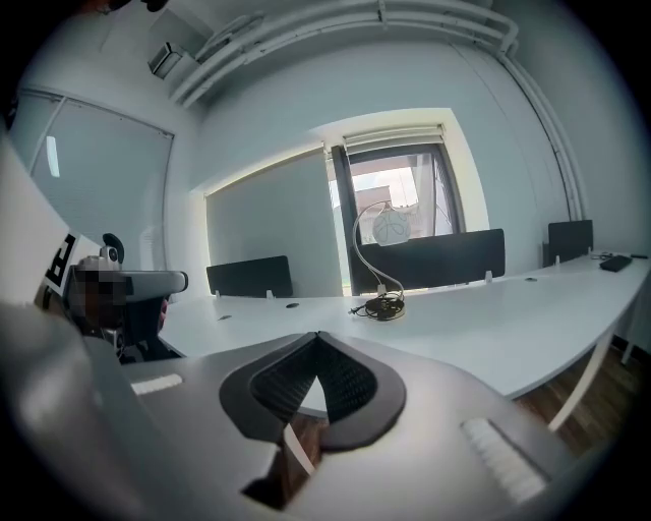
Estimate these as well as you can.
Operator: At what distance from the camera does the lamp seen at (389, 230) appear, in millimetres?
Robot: Approx. 451mm.
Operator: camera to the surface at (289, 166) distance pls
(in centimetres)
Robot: Approx. 96.0cm.
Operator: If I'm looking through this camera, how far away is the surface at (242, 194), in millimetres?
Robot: Approx. 1089mm.
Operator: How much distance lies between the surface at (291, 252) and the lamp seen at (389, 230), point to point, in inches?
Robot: Approx. 27.2in.
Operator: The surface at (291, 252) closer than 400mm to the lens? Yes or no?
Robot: No.
